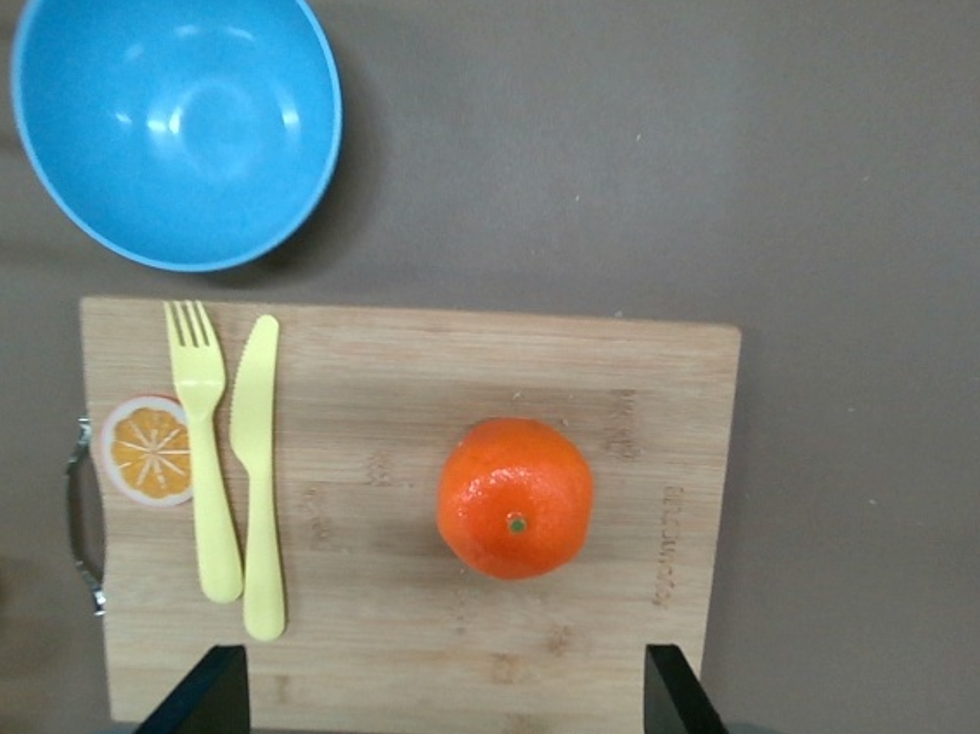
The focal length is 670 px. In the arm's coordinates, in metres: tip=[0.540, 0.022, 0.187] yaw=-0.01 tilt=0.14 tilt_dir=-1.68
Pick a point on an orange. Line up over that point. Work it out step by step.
Orange: at (518, 497)
Where the gripper would land: (471, 476)
Gap right in the image ≈ 0.020 m
Gap up in the image ≈ -0.009 m
Image right, in the arm's axes = (cos(yaw), sin(yaw)) = (cos(-0.01), sin(-0.01)) = (1.000, -0.010)
Image up, in the arm's axes = (-sin(yaw), cos(yaw)) = (0.010, 1.000)
Move = gap right · image right + gap up · image up = 0.020 · (1.000, -0.010) + (-0.009) · (0.010, 1.000) = (0.020, -0.009) m
Goal = tip + move = (0.540, 0.022) + (0.020, -0.009) = (0.560, 0.013) m
Distance to move = √(0.020² + (-0.009)²) = 0.022 m
Already lined up (within 0.02 m)? 0.022 ≥ 0.02, so no
